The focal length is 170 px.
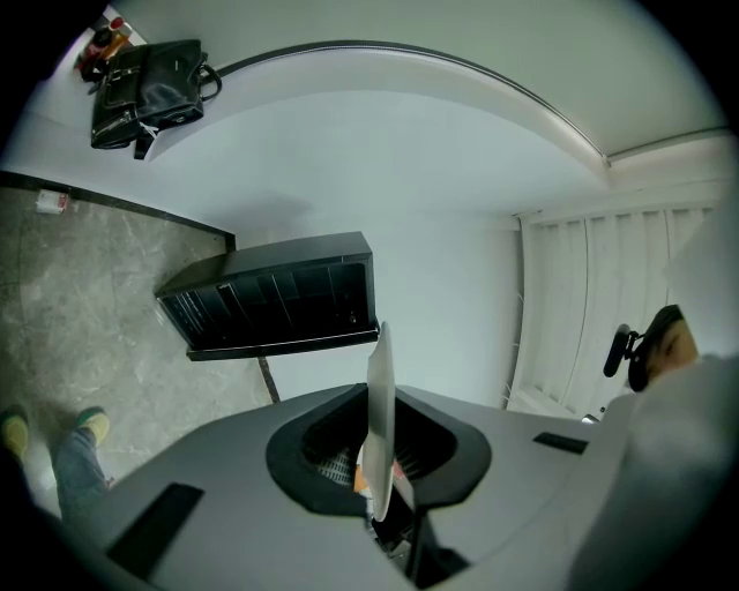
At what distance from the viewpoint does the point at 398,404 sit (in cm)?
8.0

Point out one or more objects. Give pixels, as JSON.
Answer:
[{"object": "plate", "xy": [378, 393]}]

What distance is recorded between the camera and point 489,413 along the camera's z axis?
55 millimetres

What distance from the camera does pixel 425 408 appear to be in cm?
6.8

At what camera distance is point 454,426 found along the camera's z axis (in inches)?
2.02

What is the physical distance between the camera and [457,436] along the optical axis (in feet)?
0.149

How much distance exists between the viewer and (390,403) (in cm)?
8.3

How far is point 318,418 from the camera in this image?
0.061 m
